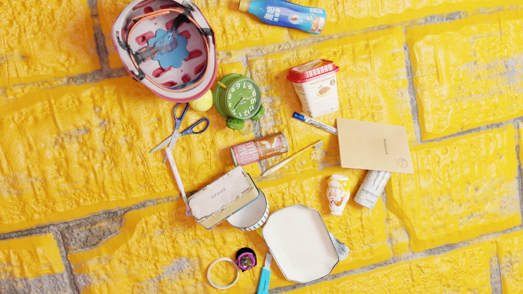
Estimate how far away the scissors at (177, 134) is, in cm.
94.9
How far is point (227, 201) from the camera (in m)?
0.91
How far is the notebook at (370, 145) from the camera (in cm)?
101.2
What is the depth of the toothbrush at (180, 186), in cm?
95.8
